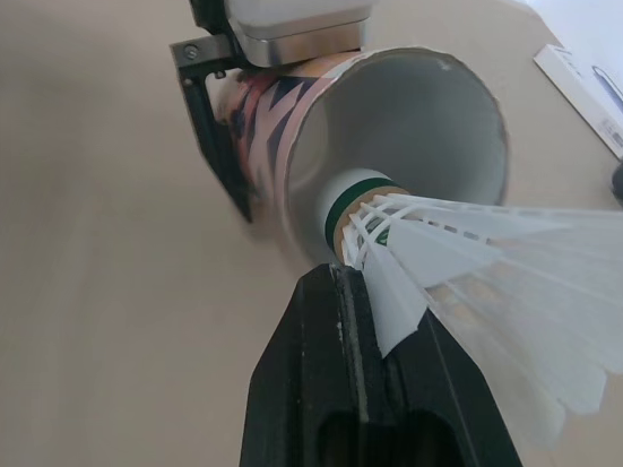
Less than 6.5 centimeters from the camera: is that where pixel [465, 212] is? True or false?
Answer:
false
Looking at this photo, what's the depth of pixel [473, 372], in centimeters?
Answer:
around 6.3 centimeters
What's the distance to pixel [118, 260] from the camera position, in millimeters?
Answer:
around 198 millimeters
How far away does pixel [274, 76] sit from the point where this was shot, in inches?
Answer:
around 6.0 inches
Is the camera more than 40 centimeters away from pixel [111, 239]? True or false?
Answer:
false
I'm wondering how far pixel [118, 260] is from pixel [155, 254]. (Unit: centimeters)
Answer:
around 1.6 centimeters
